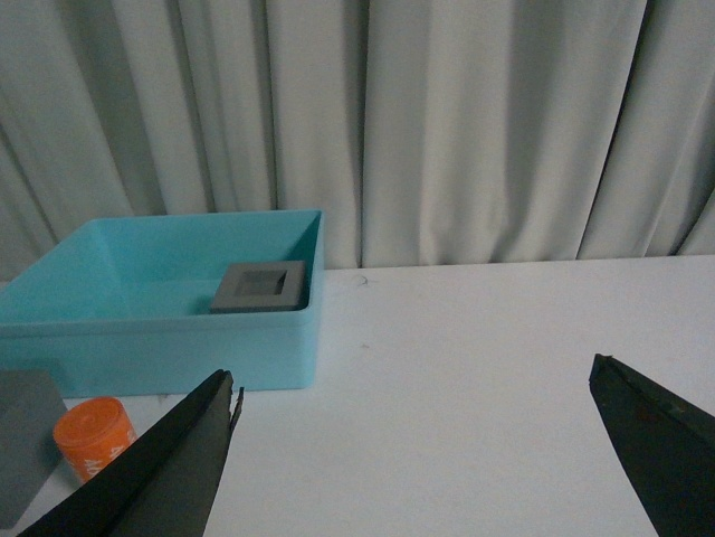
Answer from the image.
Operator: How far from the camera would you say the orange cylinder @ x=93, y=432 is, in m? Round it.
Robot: 0.32
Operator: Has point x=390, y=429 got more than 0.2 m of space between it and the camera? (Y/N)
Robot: Y
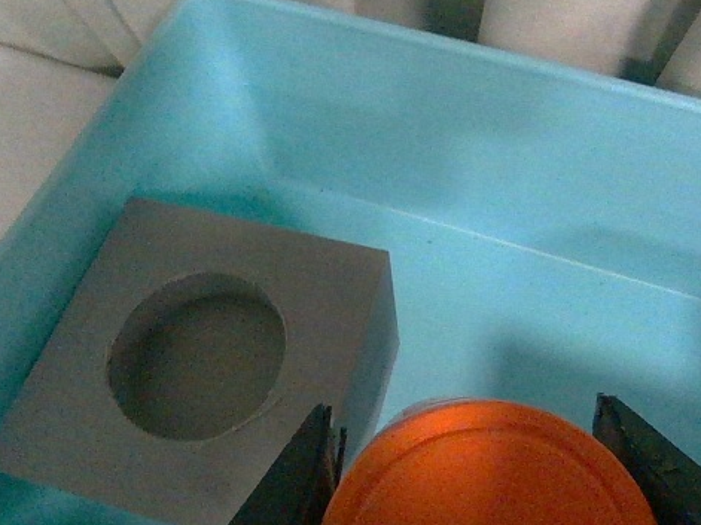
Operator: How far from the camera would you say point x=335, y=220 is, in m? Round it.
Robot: 0.28
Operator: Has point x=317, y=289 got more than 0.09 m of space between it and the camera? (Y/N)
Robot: Y
